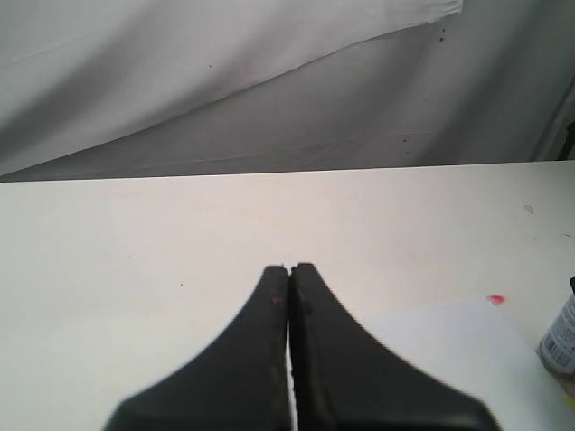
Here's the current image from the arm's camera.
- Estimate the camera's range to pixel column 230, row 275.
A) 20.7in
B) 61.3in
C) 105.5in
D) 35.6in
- A) 20.7in
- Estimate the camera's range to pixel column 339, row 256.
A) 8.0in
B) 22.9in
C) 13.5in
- B) 22.9in
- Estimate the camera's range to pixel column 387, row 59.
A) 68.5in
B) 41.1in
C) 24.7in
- B) 41.1in
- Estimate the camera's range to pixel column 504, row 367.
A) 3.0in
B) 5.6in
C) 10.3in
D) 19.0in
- D) 19.0in
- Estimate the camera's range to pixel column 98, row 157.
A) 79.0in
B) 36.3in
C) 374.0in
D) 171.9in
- B) 36.3in
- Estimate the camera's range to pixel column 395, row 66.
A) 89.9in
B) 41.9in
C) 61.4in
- B) 41.9in
